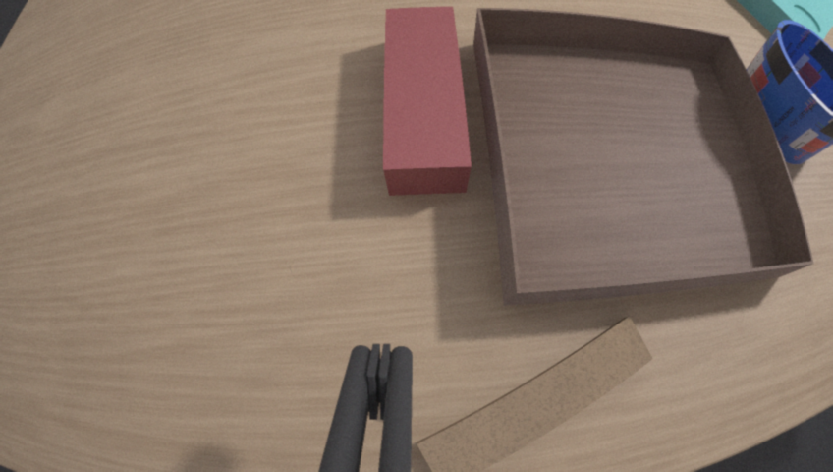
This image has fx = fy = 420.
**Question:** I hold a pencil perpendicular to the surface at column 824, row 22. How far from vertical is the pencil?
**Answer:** 0°.

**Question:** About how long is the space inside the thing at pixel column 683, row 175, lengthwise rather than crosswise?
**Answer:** 21 centimeters.

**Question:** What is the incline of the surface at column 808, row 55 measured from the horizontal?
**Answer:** 88°.

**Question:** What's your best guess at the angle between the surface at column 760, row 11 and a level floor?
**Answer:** 90°.

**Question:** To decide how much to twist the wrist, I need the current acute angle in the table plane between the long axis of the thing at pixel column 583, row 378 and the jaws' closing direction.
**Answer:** 28°.

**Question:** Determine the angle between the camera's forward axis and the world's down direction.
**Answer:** 19°.

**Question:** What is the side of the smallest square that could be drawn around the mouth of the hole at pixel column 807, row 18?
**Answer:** 4 centimeters.

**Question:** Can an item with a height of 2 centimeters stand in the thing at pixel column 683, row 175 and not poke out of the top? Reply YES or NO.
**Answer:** YES.

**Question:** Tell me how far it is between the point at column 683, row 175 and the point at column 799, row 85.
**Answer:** 12 centimeters.

